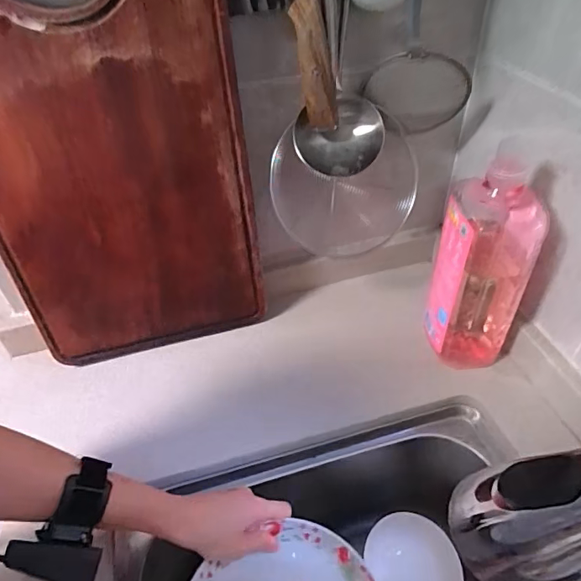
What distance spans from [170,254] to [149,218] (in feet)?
0.177

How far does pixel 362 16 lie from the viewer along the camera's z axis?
1.530 ft

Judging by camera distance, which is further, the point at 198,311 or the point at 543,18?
the point at 198,311

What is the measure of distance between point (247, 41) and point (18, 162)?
245 millimetres

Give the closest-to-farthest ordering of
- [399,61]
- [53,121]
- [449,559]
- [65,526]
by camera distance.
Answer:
[65,526] < [53,121] < [399,61] < [449,559]

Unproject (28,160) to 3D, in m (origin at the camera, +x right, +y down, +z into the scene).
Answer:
(-0.244, -0.121, 0.440)

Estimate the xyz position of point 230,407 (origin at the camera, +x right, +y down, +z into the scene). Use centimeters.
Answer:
(-6.9, 13.5, 54.1)

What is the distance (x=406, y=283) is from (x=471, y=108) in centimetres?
24.4

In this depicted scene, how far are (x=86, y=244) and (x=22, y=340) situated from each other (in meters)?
0.188

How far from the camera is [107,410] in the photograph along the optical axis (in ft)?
1.779

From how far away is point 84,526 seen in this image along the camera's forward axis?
384mm

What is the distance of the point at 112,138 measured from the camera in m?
0.440

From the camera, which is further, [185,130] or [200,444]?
[200,444]

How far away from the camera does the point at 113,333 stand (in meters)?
0.575

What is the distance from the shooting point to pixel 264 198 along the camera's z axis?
0.598 metres

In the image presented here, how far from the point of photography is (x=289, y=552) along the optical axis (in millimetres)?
469

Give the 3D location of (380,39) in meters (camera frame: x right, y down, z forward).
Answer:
(0.091, -0.253, 0.472)

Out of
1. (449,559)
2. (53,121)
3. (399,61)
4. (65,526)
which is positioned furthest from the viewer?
(449,559)

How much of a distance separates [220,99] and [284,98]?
96 mm

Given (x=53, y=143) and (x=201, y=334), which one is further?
(x=201, y=334)

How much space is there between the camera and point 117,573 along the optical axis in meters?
0.462

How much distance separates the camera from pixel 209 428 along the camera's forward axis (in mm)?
524

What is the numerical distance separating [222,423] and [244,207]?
0.242 meters
